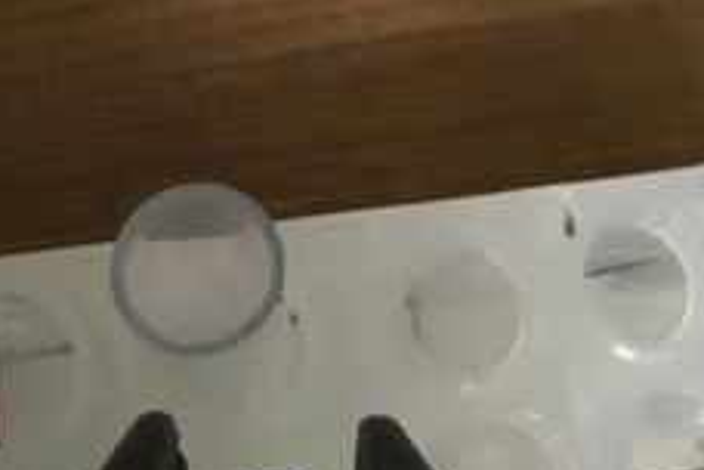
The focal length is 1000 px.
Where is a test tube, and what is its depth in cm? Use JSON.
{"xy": [202, 261], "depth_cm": 13.5}
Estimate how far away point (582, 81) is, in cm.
25.0
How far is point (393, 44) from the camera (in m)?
0.25
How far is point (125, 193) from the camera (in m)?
0.23
